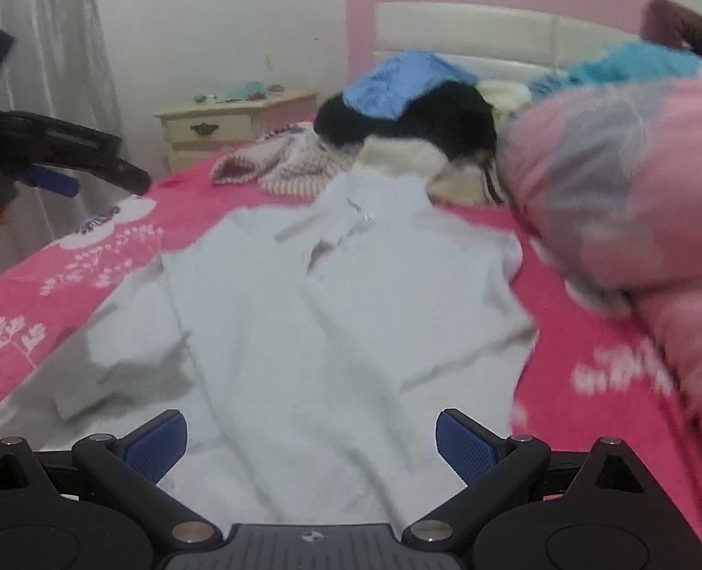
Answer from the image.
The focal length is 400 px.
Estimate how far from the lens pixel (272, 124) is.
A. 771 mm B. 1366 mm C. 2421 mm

B. 1366 mm

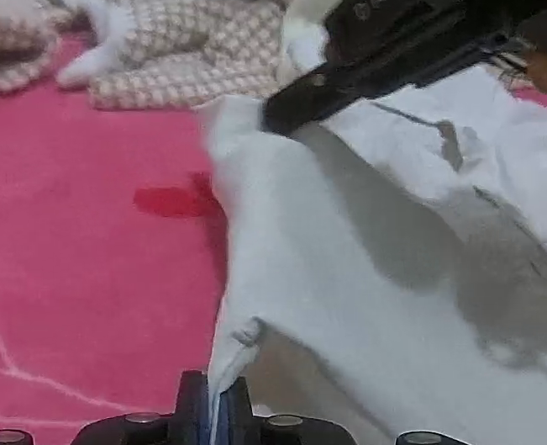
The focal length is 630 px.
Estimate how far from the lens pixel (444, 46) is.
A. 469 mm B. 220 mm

B. 220 mm

